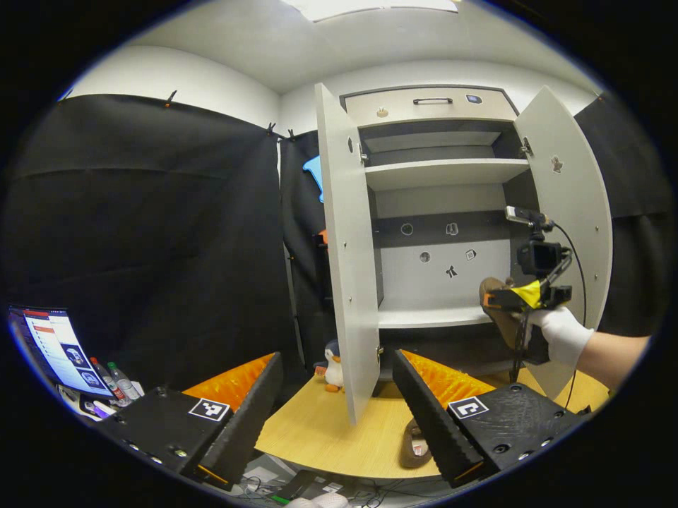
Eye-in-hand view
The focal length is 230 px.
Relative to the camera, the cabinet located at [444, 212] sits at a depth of 71 centimetres.
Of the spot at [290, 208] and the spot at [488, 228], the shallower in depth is the spot at [488, 228].
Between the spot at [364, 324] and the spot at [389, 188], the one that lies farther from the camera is the spot at [389, 188].
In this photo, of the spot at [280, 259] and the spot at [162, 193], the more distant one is the spot at [280, 259].
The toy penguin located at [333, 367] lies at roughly 72 centimetres from the camera.
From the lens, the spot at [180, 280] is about 68 centimetres away.
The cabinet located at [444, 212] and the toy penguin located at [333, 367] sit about 74 centimetres from each other.
